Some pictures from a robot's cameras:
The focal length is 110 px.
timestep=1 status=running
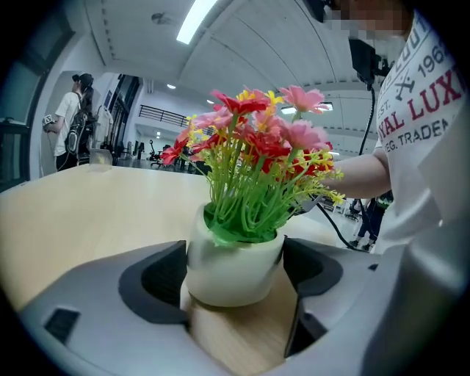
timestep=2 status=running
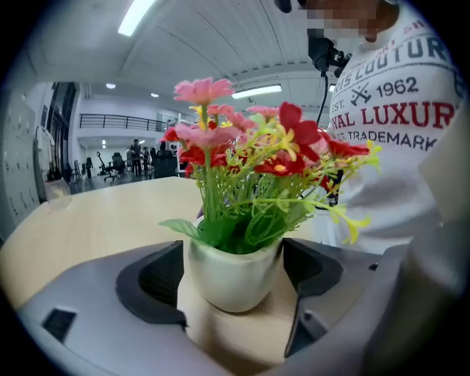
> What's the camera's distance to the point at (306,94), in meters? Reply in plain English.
The point at (306,94) sits about 2.20 meters away.
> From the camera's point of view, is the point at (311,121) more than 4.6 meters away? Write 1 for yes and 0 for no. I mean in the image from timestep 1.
0
